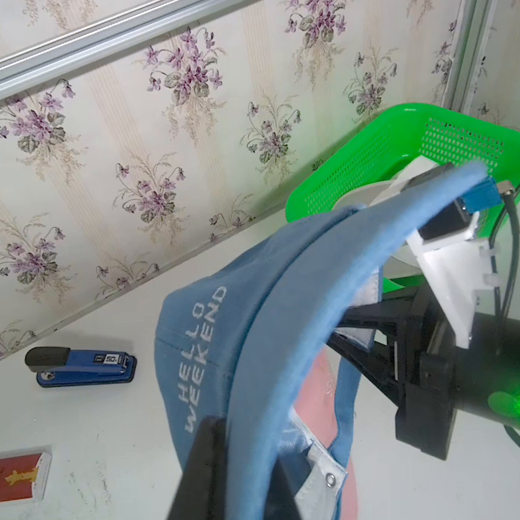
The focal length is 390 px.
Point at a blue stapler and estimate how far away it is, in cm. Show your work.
Pixel: (62, 366)
Edge pixels: (28, 367), (135, 367)
Size in the image = 135 − 28 = 107 px
Actual size ≈ 14.9 cm
Depth = focal length × actual size / size in the image = 390 × 14.9 / 107 = 54.3 cm
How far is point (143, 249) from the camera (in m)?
0.692
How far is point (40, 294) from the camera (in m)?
0.645
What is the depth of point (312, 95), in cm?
69.0
